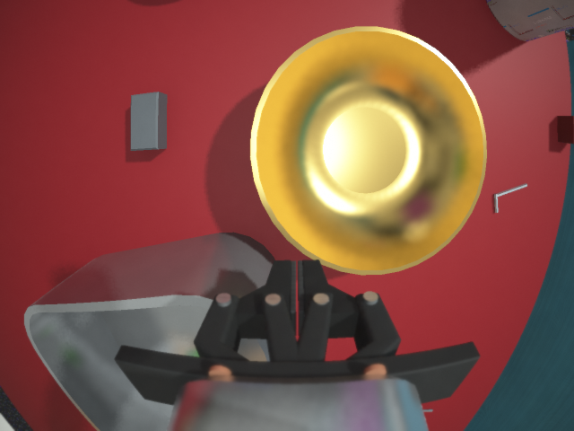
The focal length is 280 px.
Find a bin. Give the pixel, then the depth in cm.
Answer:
[168,329], 21.6 cm

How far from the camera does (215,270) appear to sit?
0.448ft

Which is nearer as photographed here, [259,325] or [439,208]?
[259,325]

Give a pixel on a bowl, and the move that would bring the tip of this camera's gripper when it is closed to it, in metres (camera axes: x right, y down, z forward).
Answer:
[368,150], offset (0.050, -0.065, 0.071)

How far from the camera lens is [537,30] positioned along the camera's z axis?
120 millimetres

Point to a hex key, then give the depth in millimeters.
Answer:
(506,192), 184 millimeters

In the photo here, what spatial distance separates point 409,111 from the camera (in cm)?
16.7

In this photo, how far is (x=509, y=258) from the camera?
0.20 meters

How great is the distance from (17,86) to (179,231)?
0.23 metres

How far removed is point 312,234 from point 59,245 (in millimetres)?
232

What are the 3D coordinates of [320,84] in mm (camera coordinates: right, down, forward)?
(20, -79, 156)

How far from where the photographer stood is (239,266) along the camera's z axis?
0.15 m

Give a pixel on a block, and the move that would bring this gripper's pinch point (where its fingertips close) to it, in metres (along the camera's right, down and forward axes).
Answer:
[148,121], offset (-0.094, -0.083, 0.054)

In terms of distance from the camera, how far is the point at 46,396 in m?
0.27

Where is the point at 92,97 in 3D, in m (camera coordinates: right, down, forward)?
(-0.152, -0.092, 0.168)

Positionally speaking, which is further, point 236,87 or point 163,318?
point 163,318

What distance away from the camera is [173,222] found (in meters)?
0.19

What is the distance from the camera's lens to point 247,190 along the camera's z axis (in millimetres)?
188

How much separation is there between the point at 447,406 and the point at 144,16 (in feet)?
1.68

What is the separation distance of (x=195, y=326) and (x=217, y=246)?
93mm
